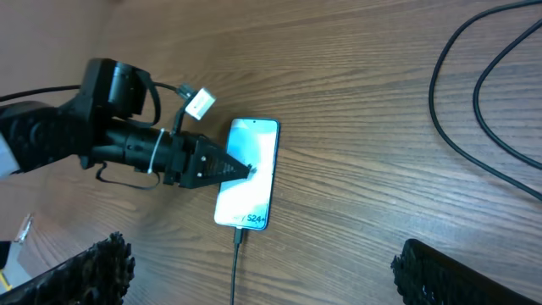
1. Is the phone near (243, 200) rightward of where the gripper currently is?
no
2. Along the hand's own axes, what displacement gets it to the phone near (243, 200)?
left: 0.037 meters, down: 0.156 meters, forward: 0.257 meters
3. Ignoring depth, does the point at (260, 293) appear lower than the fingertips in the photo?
yes
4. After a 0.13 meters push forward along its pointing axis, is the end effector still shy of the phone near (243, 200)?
yes
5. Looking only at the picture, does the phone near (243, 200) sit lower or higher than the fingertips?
higher
